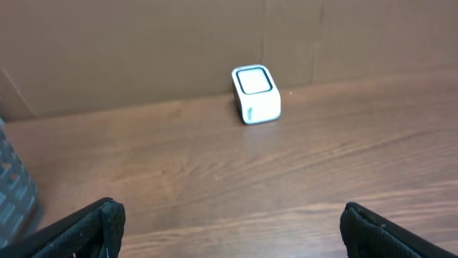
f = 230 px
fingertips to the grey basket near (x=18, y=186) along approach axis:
19 centimeters
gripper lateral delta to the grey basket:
left by 30 centimeters
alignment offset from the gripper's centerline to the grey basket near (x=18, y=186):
left by 30 centimeters / down by 14 centimeters
